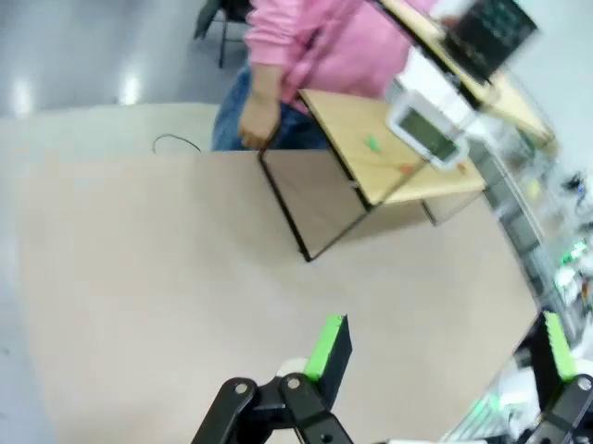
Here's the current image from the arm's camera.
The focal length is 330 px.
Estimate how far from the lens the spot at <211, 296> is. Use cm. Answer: 43.6 cm.
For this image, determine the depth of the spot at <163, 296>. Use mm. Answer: 404 mm.
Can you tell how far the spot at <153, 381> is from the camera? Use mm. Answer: 333 mm.
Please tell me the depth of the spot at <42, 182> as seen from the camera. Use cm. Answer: 34.5 cm.
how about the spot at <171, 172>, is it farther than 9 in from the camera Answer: Yes.
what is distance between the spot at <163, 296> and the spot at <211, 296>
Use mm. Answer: 66 mm.
